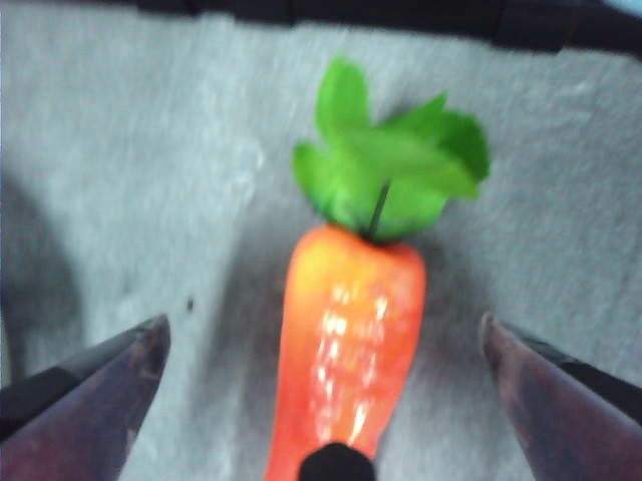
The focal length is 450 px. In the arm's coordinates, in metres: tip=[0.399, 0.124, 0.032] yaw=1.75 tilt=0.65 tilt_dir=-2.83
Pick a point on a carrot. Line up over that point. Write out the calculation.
Carrot: pixel (351, 332)
Going straight down, the gripper lands at: (328, 326)
Offset right in the picture ~ 0.008 m
Offset up in the picture ~ -0.002 m
Picture right, in the arm's axes = (cos(yaw), sin(yaw)) = (cos(1.75), sin(1.75)) = (-0.178, 0.984)
Picture up, in the arm's axes = (-sin(yaw), cos(yaw)) = (-0.984, -0.178)
Move = offset right * picture right + offset up * picture up = 0.008 * (-0.178, 0.984) + (-0.002) * (-0.984, -0.178) = (0.001, 0.008) m
Goal = tip + move = (0.399, 0.124) + (0.001, 0.008) = (0.400, 0.132) m
Distance to move = sqrt(0.001**2 + 0.008**2) = 0.008 m
Already lined up (within 0.02 m)? 0.008 < 0.02, so yes
